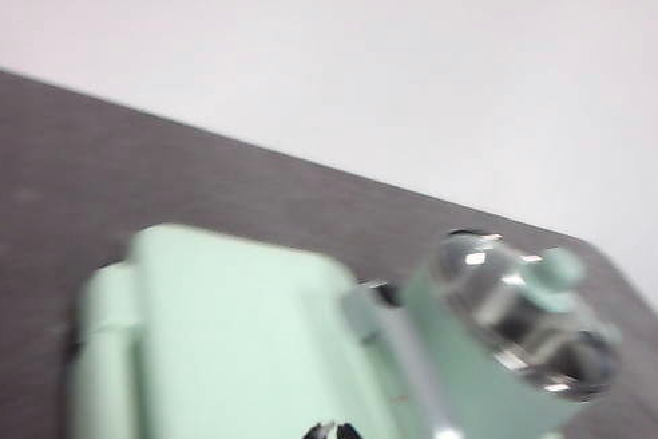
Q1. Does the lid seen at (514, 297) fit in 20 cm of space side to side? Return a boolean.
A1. true

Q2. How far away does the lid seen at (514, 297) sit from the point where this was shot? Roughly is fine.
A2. It's 42 cm away.

